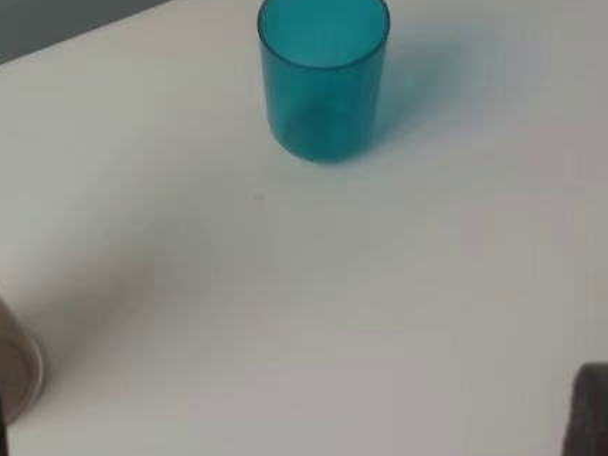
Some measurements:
the depth at the surface at <262, 12>?
(A) 0.206m
(B) 0.310m
(C) 0.465m

(C)

In this image, is the surface at <3, 218> over 0.3m away from the camera?
(A) Yes
(B) No

(A)

Roughly how far is the surface at <3, 218> from the surface at <179, 429> in the actual scene?
(A) 0.165m
(B) 0.358m

(A)

